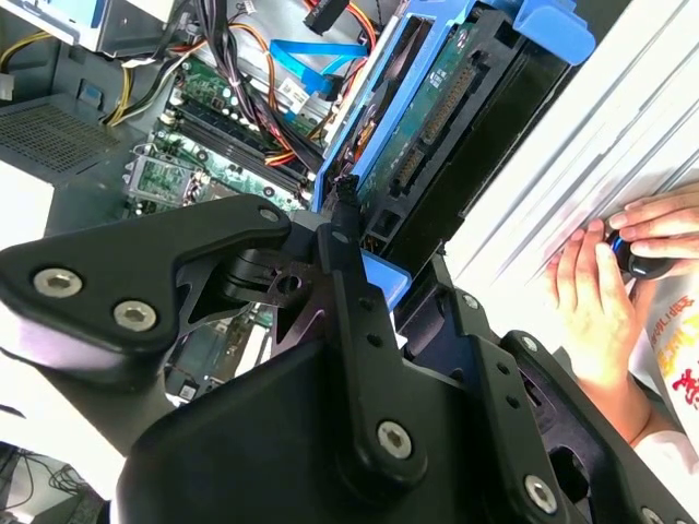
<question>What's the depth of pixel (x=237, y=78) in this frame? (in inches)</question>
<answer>13 in.</answer>
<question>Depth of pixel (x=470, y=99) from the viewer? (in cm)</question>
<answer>12 cm.</answer>
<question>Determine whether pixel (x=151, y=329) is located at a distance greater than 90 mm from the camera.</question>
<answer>No.</answer>
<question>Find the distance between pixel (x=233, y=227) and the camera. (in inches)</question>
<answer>4 in.</answer>
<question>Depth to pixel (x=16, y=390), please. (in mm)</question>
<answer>64 mm.</answer>
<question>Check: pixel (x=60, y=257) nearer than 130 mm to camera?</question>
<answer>Yes.</answer>
